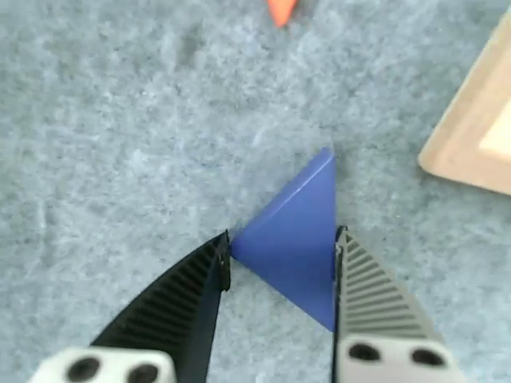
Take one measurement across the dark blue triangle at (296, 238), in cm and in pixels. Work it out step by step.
Physical span ≈ 3.3 cm
Edge pixels: (234, 237), (335, 239)
Apparent span = √((335 − 234)² + (239 − 237)²) = 101 px
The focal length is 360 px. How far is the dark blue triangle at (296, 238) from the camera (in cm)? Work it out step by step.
Distance from the camera = focal length × physical span ÷ apparent span = 360 × 3.3 ÷ 101 = 11.8 cm
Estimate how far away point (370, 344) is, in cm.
7.5
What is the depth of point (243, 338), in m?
0.151
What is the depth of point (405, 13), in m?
0.092
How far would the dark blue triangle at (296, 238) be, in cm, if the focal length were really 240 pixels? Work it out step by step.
Distance from the camera = focal length × physical span ÷ apparent span = 240 × 3.3 ÷ 101 = 7.8 cm
